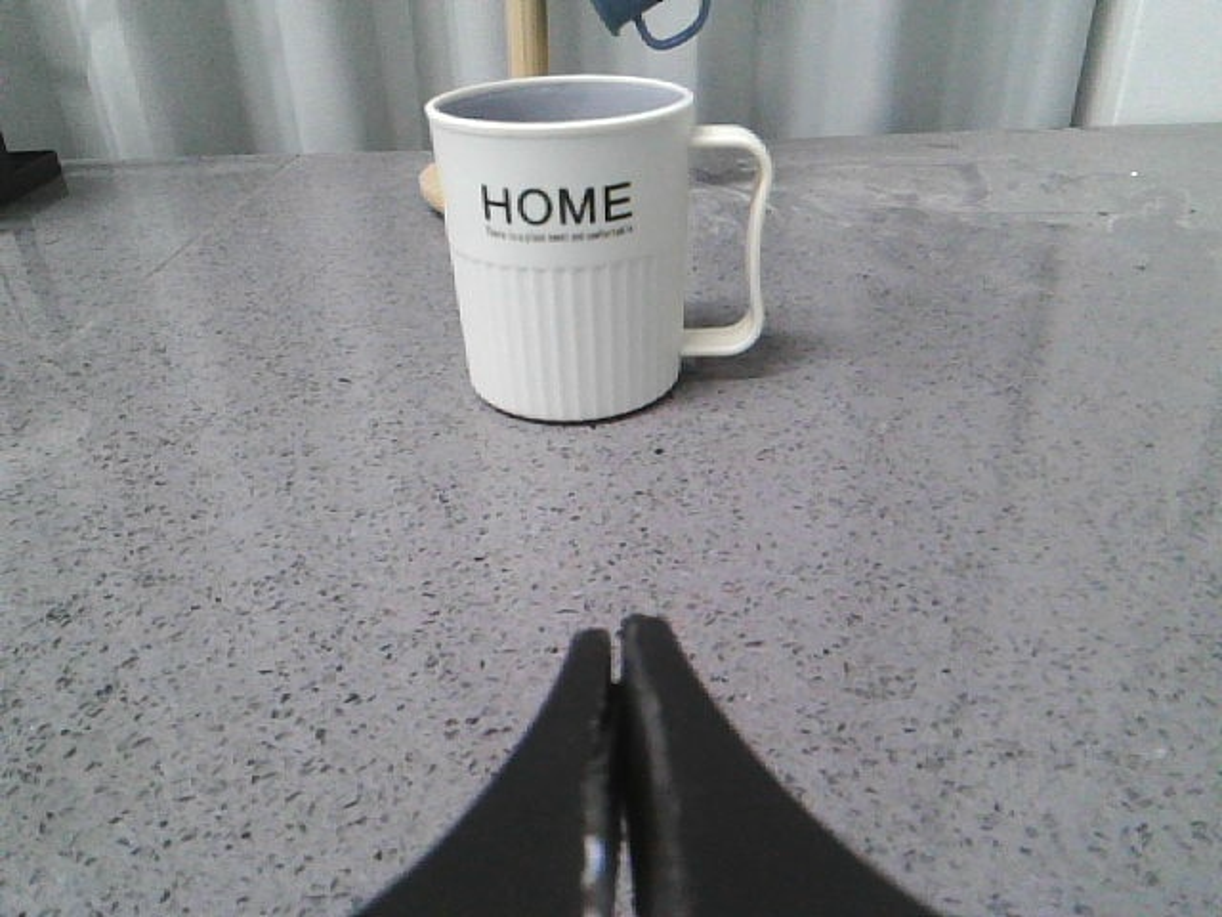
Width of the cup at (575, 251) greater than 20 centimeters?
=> No
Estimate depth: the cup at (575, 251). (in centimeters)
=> About 27.5 centimeters
